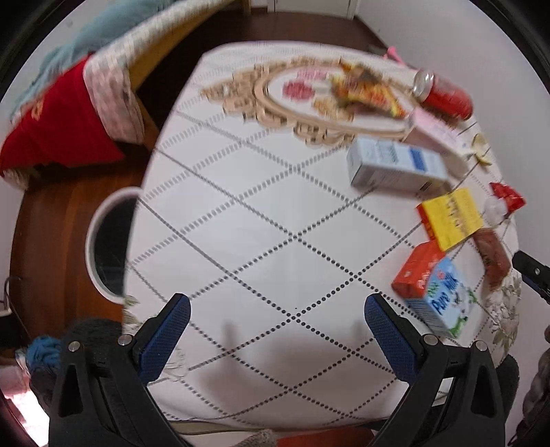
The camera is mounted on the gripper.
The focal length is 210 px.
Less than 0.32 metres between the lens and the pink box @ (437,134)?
yes

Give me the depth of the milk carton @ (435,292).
The camera is 0.130 metres from the milk carton @ (435,292).

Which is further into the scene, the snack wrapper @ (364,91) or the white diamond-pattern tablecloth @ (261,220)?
The snack wrapper is farther.

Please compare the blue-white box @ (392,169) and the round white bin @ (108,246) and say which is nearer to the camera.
That would be the blue-white box.

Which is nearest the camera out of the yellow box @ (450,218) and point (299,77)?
The yellow box @ (450,218), I think.

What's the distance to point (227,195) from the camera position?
It's 0.187 metres away.

